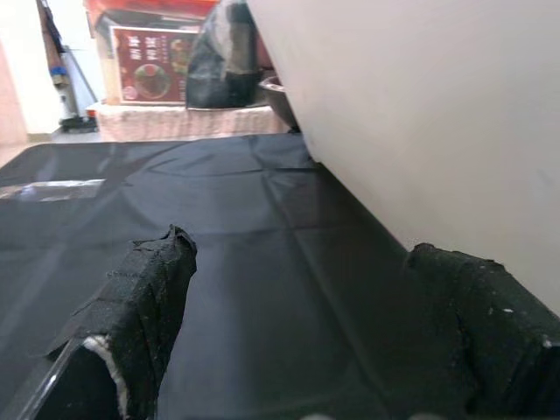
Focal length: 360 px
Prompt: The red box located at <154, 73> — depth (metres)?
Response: 0.950 m.

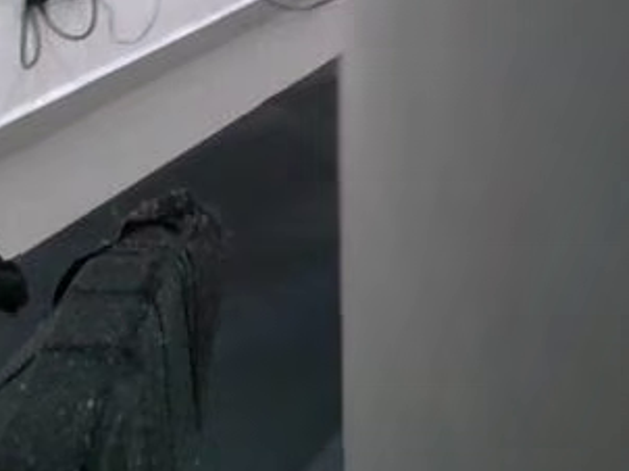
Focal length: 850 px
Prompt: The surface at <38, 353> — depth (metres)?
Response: 0.076 m.

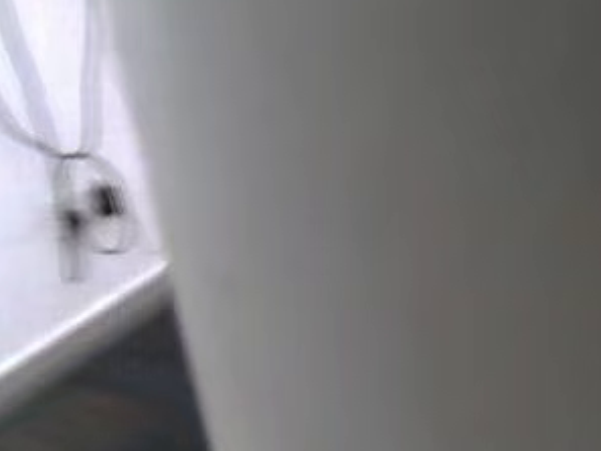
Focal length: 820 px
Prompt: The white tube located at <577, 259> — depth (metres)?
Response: 0.042 m.

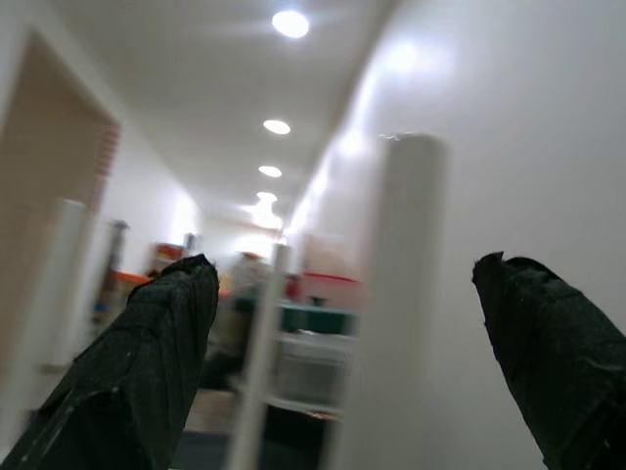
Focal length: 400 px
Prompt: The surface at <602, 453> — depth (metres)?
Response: 0.063 m.

